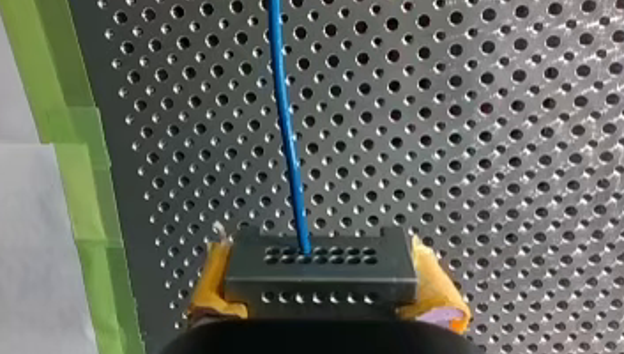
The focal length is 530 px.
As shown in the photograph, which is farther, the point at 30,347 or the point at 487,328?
the point at 30,347

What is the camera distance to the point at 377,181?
38.9cm

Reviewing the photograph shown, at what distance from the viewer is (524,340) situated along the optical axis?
42.9 cm

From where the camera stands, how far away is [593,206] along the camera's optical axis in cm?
38.0

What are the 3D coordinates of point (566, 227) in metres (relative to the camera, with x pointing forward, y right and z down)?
(0.389, 0.186, 0.037)

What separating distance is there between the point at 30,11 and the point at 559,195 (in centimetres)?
38.9

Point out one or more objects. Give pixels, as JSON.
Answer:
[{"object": "connector", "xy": [320, 269]}]

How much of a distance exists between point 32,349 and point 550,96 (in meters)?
0.487

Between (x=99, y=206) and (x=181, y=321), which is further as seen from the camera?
(x=181, y=321)

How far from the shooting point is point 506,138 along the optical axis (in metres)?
0.368

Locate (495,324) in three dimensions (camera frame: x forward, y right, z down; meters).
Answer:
(0.425, 0.147, 0.118)

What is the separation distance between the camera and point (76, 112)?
0.390 metres

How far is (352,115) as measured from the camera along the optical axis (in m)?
0.372

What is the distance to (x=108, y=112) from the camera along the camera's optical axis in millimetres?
388

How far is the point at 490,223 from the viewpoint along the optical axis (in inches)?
15.47

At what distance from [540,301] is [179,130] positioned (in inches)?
11.99

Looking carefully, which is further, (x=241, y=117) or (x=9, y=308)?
(x=9, y=308)

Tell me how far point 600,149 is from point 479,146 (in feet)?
0.262
